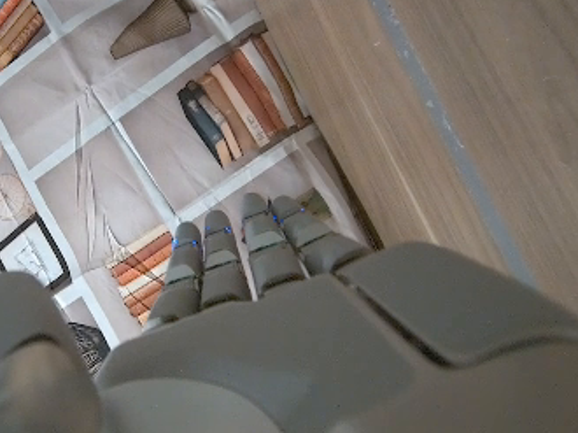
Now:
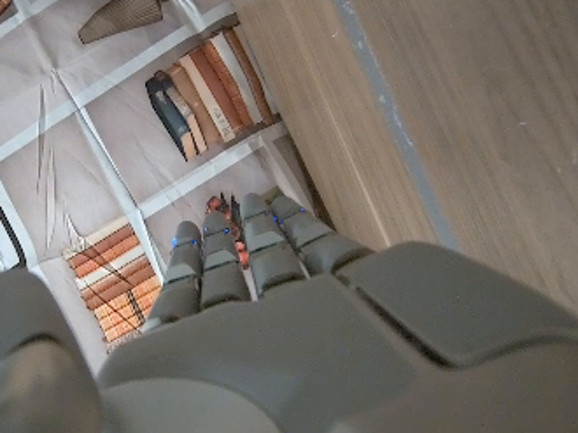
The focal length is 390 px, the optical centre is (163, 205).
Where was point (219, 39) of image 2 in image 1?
[249, 47]
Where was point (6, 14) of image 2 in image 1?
[39, 35]
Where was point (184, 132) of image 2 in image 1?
[219, 139]
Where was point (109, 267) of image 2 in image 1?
[150, 274]
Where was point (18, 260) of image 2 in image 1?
[62, 271]
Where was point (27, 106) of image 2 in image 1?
[63, 122]
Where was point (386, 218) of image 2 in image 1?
[432, 217]
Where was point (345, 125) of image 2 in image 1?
[388, 128]
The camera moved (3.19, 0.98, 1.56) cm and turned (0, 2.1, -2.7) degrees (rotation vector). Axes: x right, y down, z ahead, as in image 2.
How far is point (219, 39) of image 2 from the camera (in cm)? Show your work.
Same point in image 1: (249, 47)
Lens distortion: small, but non-square pixels can throw off triangulation
Estimated depth ≈ 52.5 cm
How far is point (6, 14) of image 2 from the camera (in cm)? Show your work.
Same point in image 1: (39, 35)
Lens distortion: small, but non-square pixels can throw off triangulation
Estimated depth ≈ 57.2 cm
